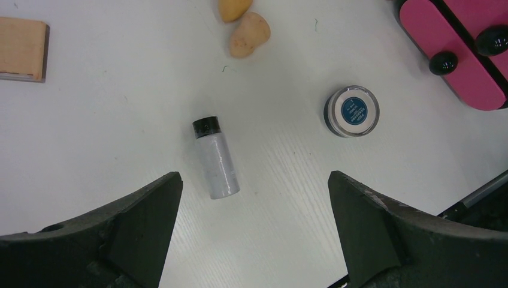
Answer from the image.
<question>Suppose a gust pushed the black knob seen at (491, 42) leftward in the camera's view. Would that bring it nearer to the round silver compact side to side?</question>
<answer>Yes.</answer>
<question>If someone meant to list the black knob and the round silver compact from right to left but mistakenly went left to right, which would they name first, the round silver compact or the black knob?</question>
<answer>The round silver compact.</answer>
